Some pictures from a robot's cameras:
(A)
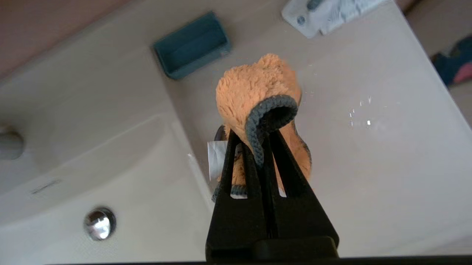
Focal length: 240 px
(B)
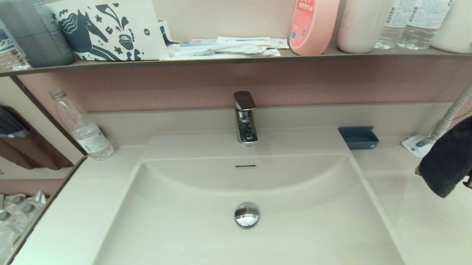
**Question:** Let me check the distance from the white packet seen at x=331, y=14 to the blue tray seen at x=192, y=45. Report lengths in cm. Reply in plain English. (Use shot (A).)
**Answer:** Straight-line distance, the white packet seen at x=331, y=14 to the blue tray seen at x=192, y=45: 23.7 centimeters.

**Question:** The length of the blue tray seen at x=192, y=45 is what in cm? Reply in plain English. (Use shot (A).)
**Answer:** The maximum extent of the blue tray seen at x=192, y=45 is roughly 12.4 centimeters.

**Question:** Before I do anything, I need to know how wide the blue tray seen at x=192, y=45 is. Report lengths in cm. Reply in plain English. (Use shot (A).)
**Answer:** A gripper closing on the blue tray seen at x=192, y=45 needs an opening of about 6.9 centimeters.

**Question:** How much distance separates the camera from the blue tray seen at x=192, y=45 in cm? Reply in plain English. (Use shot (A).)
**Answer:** The camera's distance to the blue tray seen at x=192, y=45 comes out to 40.6 centimeters.

